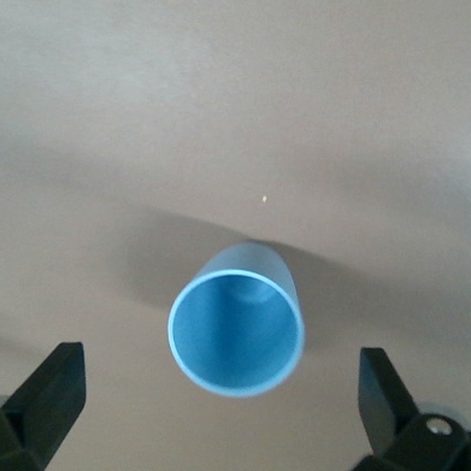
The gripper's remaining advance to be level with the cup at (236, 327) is 7.1 inches.
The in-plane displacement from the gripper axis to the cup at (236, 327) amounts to 0.1 inches left and 2.0 inches down.
